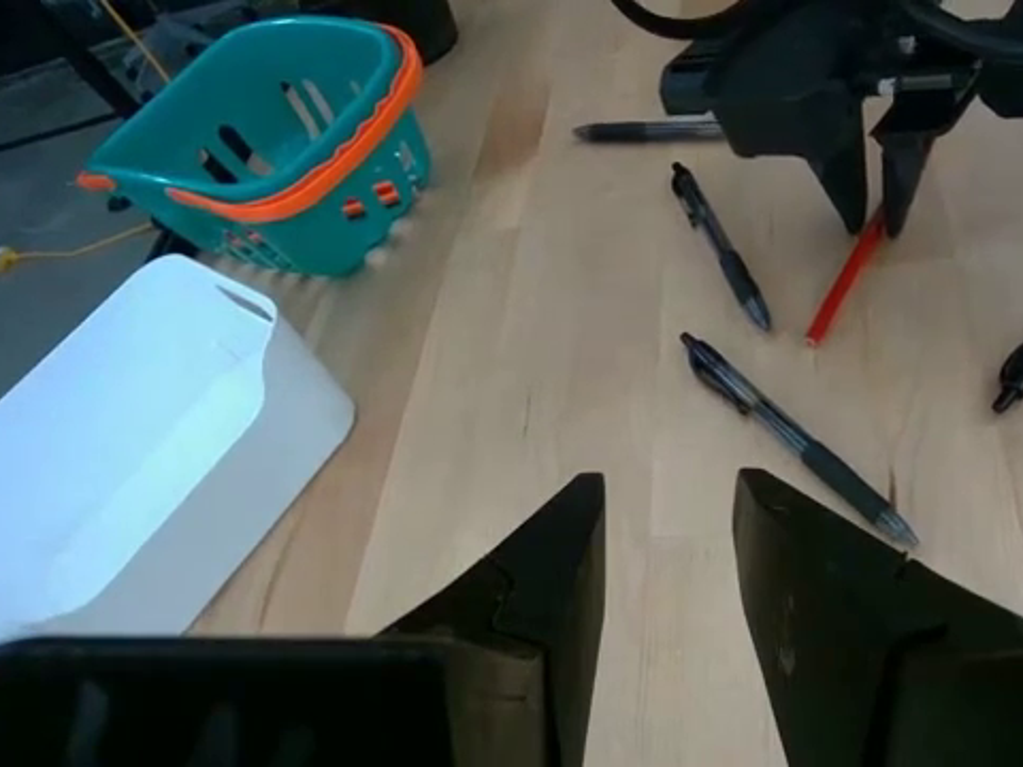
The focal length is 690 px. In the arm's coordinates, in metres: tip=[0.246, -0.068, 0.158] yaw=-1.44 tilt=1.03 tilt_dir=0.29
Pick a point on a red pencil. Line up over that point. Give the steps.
Red pencil: at (872, 233)
Where the gripper would land: (748, 737)
Offset right in the image ~ 0.093 m
Offset up in the image ~ 0.221 m
Image right, in the arm's axes = (cos(yaw), sin(yaw)) = (cos(-1.44), sin(-1.44)) = (0.130, -0.991)
Image up, in the arm's axes = (-sin(yaw), cos(yaw)) = (0.991, 0.130)
Move = offset right * image right + offset up * image up = 0.093 * (0.130, -0.991) + 0.221 * (0.991, 0.130) = (0.231, -0.063) m
Goal = tip + move = (0.246, -0.068) + (0.231, -0.063) = (0.477, -0.131) m
Distance to move = sqrt(0.231**2 + (-0.063)**2) = 0.239 m
Lined up to begin with (within 0.02 m)? 0.239 >= 0.02, so no
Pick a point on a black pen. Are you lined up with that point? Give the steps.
Black pen: at (697, 209)
Where the gripper would land: (748, 737)
Offset right in the image ~ 0.010 m, ignoring height (the point only appears left of the landing spot because of the viewpoint)
Offset up in the image ~ 0.265 m
Image right, in the arm's axes = (cos(yaw), sin(yaw)) = (cos(-1.44), sin(-1.44)) = (0.130, -0.991)
Image up, in the arm's axes = (-sin(yaw), cos(yaw)) = (0.991, 0.130)
Move = offset right * image right + offset up * image up = 0.010 * (0.130, -0.991) + 0.265 * (0.991, 0.130) = (0.264, 0.025) m
Goal = tip + move = (0.246, -0.068) + (0.264, 0.025) = (0.510, -0.043) m
Distance to move = sqrt(0.264**2 + 0.025**2) = 0.265 m
Lined up (within 0.02 m)? 0.265 >= 0.02, so no
